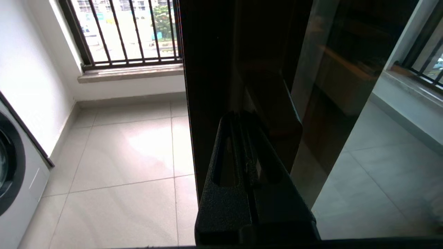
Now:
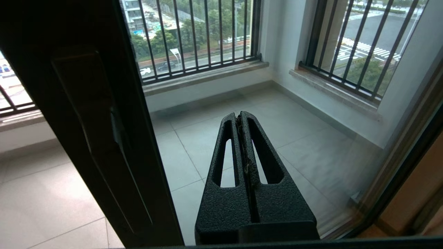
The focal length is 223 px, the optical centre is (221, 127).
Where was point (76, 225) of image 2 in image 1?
[148, 178]
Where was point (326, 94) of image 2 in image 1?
[423, 104]
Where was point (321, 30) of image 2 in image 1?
[437, 27]
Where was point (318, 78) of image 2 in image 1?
[416, 84]
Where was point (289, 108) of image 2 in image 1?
[370, 111]
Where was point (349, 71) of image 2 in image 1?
out of view
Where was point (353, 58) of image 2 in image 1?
out of view
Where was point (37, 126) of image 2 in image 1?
[125, 83]
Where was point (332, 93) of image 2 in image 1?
[433, 104]
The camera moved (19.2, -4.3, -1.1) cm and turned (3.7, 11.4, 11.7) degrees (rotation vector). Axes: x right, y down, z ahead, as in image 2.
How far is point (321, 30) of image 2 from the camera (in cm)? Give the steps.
Same point in image 1: (437, 27)
Lens distortion: too large to triangulate
Depth by eye ≈ 199.9 cm
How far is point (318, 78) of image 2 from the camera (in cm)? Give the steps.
Same point in image 1: (416, 84)
Lens distortion: too large to triangulate
Depth by eye ≈ 208.3 cm
